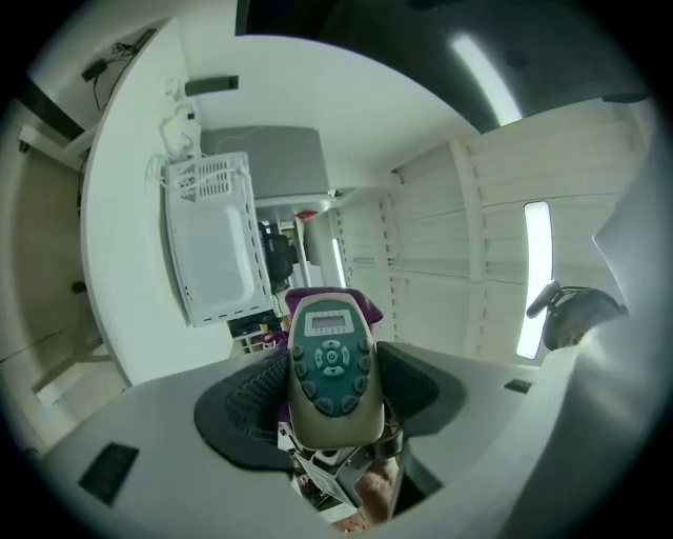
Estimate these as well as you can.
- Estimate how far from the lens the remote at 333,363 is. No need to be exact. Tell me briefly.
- The remote at 333,363 has a depth from the camera of 8 centimetres.
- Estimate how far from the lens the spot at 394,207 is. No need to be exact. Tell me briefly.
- The spot at 394,207 has a depth from the camera of 232 centimetres.
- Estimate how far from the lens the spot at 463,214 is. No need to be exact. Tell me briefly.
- The spot at 463,214 has a depth from the camera of 143 centimetres.
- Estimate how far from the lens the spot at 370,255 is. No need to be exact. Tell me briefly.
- The spot at 370,255 has a depth from the camera of 310 centimetres.
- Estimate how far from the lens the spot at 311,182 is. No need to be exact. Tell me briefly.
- The spot at 311,182 has a depth from the camera of 91 centimetres.
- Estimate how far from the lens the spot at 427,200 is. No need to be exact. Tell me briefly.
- The spot at 427,200 has a depth from the camera of 180 centimetres.
